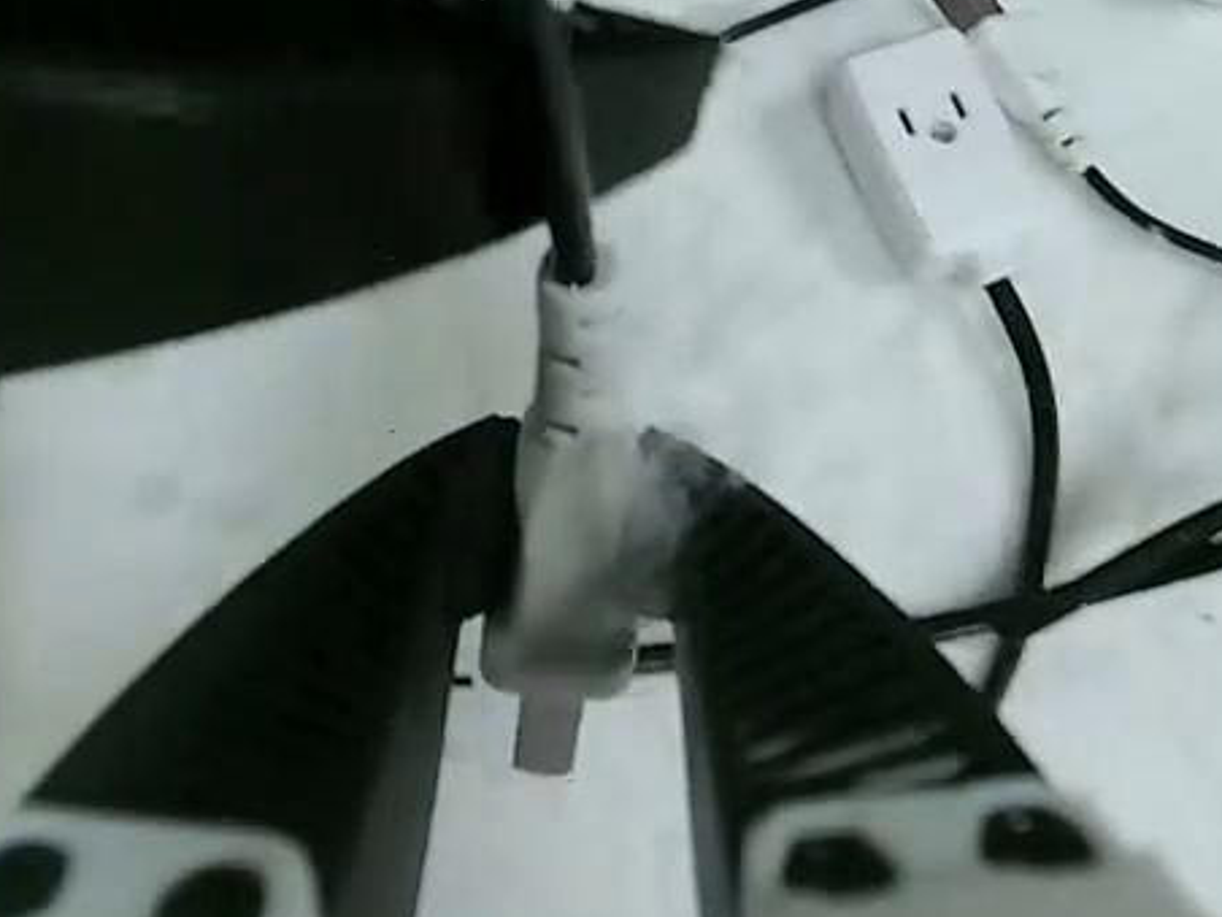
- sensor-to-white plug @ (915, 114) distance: 0.256 meters
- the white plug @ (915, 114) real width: 0.033 meters
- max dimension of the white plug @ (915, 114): 0.056 meters
